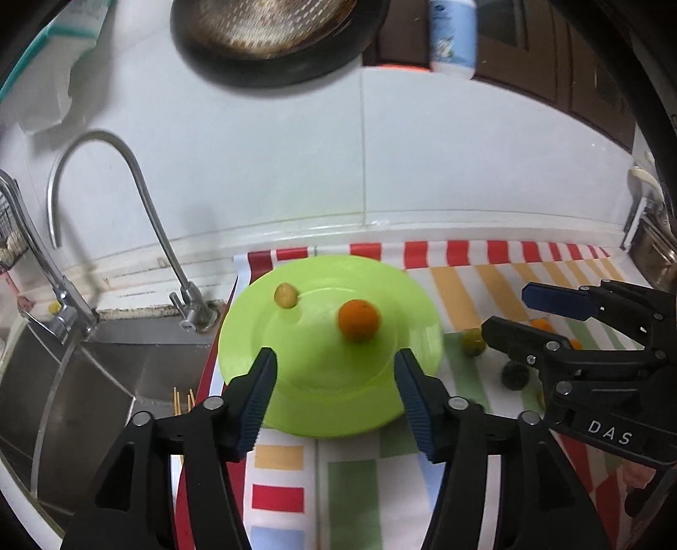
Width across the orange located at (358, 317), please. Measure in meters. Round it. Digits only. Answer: 0.04
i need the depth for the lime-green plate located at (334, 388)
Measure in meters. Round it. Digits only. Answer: 0.21
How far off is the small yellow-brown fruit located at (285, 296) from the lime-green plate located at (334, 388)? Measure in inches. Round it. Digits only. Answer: 5
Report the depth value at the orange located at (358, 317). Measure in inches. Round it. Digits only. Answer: 9
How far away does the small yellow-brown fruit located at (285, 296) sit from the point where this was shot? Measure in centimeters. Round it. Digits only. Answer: 28
